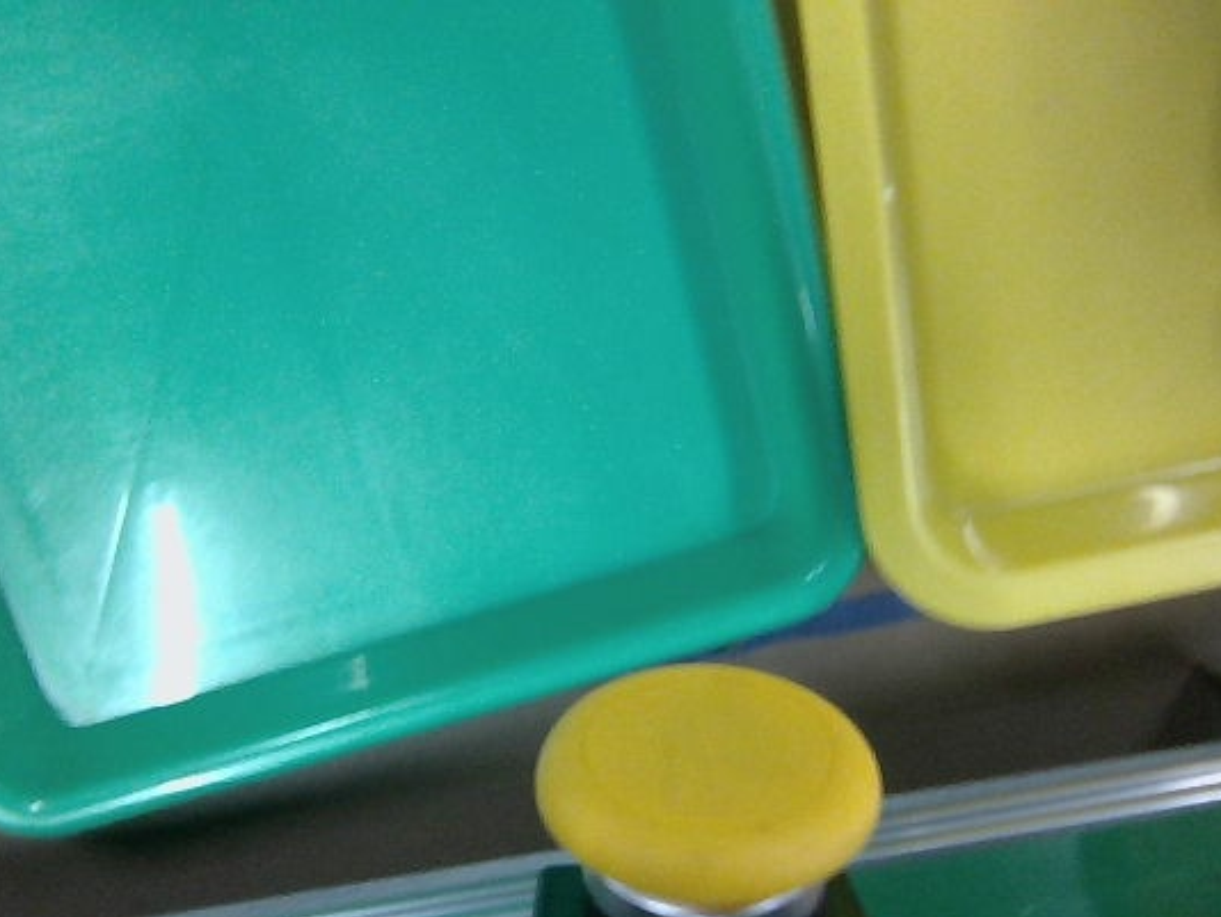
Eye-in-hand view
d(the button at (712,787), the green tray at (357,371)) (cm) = 18
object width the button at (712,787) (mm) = 42
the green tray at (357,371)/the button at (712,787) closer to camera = button
